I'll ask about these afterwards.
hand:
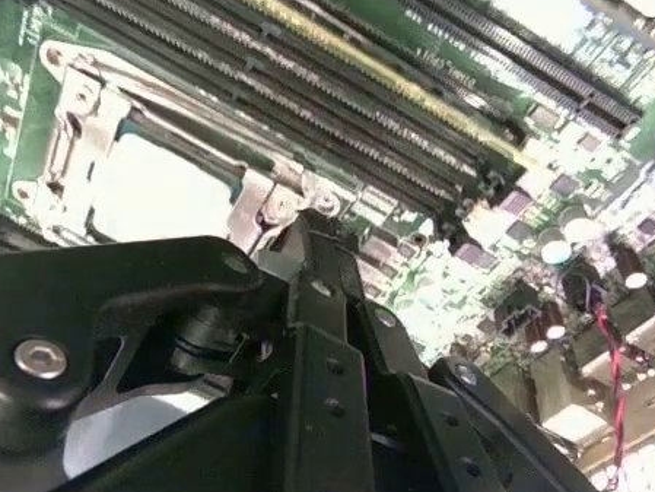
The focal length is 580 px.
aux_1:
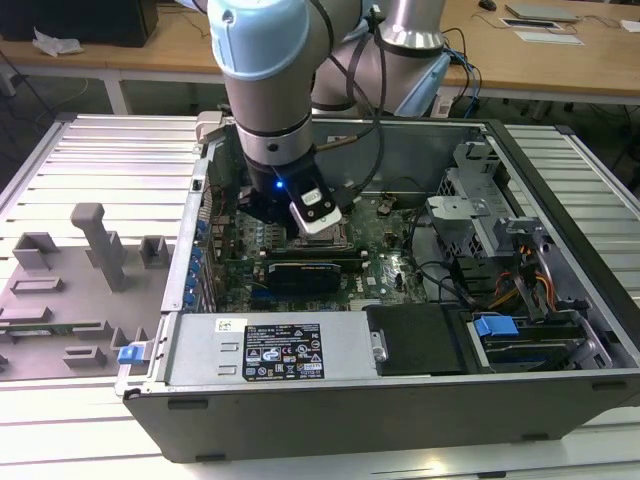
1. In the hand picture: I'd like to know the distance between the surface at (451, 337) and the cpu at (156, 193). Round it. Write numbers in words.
twelve centimetres
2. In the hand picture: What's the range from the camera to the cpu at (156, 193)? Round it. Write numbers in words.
nineteen centimetres
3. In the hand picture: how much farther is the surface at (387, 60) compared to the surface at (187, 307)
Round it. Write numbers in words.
six centimetres
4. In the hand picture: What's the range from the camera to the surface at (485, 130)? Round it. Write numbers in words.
seventeen centimetres
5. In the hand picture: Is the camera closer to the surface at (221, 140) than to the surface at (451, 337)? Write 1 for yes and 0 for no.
1
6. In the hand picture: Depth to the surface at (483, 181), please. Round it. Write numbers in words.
sixteen centimetres
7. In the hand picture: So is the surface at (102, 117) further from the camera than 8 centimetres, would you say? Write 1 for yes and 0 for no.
1
